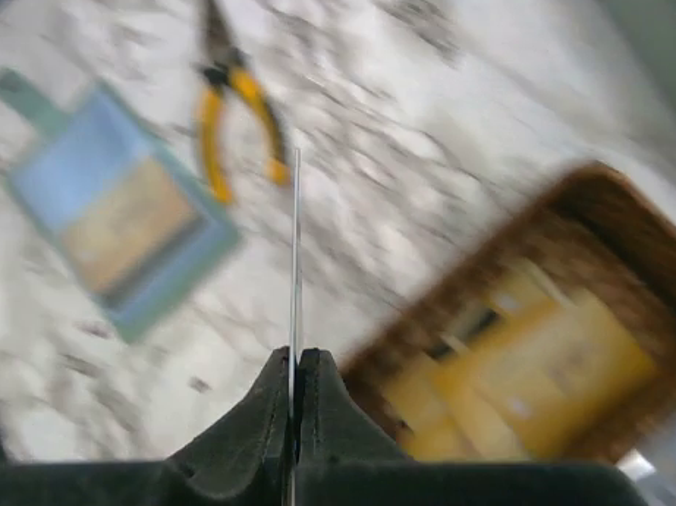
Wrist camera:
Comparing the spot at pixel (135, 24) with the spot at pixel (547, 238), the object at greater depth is the spot at pixel (135, 24).
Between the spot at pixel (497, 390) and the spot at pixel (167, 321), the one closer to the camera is the spot at pixel (497, 390).
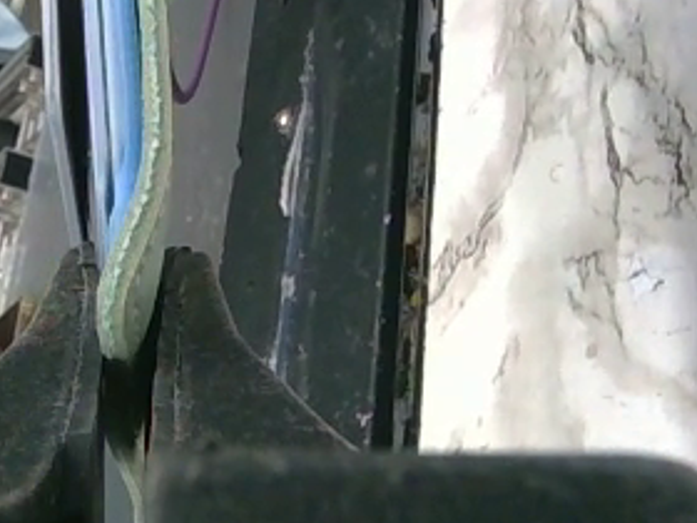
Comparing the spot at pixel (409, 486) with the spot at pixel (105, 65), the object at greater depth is the spot at pixel (105, 65).
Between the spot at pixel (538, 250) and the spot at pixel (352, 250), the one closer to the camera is the spot at pixel (538, 250).
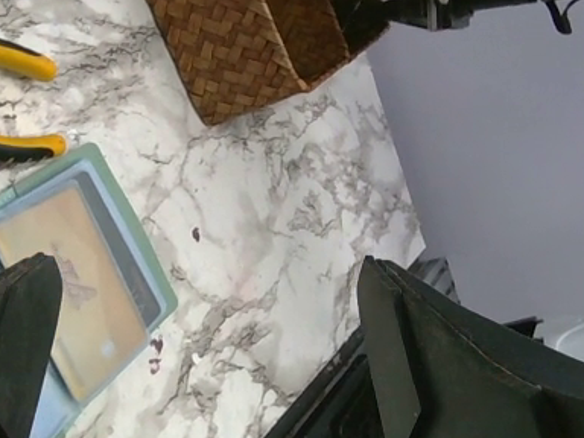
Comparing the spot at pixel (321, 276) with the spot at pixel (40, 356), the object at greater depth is the spot at pixel (321, 276).
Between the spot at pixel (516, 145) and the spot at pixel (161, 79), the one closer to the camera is the spot at pixel (161, 79).
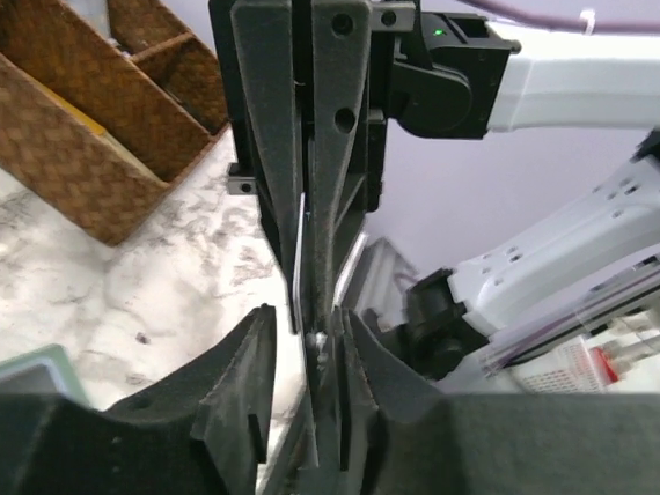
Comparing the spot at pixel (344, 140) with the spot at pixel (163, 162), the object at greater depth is the spot at pixel (163, 162).
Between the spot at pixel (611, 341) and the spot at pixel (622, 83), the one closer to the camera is the spot at pixel (622, 83).
